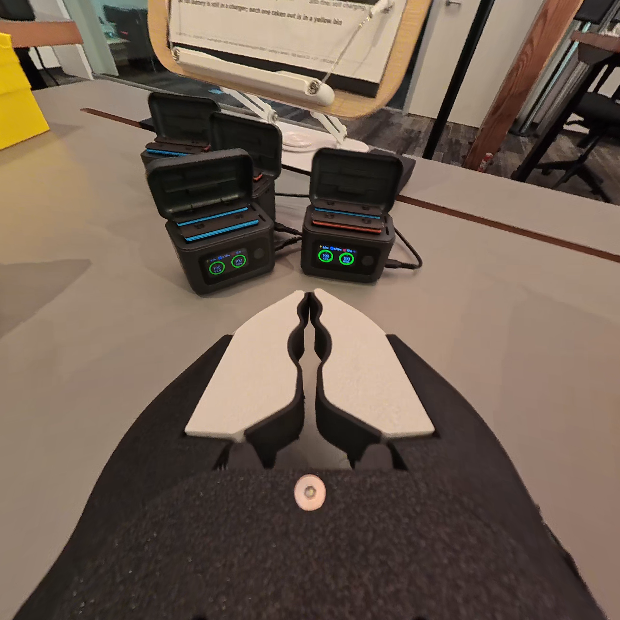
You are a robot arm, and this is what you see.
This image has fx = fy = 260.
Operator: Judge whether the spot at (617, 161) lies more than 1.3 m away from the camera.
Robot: Yes.
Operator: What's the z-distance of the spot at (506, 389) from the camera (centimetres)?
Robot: 18.6 cm.
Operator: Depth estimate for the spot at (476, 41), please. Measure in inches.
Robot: 38.9 in.
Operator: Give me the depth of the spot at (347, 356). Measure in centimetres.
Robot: 8.6 cm.
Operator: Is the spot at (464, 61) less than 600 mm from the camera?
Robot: No.
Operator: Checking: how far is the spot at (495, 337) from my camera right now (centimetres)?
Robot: 21.5 cm.
